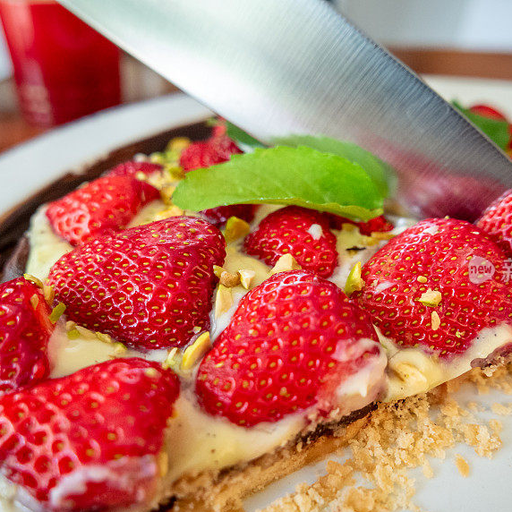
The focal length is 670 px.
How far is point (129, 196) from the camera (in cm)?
14.8
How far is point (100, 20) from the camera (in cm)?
14.3
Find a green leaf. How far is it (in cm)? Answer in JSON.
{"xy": [283, 183], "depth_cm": 13.5}
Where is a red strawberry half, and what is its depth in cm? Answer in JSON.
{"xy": [287, 351], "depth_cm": 11.0}
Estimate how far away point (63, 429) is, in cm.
9.9
